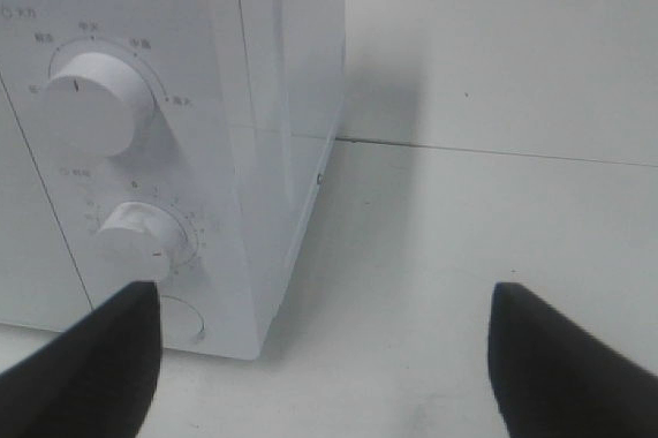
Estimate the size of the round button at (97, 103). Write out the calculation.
Real size ≈ 4.0 cm
Endpoints: (64, 141), (131, 66)
Size in pixels = sqrt((131 - 64)^2 + (141 - 66)^2) = 101 px
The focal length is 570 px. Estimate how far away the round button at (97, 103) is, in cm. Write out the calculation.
Distance = focal length * real size / size in pixels = 570 * 4.0 / 101 = 22.6 cm
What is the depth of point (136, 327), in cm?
10.0
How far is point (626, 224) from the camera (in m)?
0.44
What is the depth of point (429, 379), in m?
0.33
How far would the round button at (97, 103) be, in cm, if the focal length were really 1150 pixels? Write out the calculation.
Distance = focal length * real size / size in pixels = 1150 * 4.0 / 101 = 45.5 cm
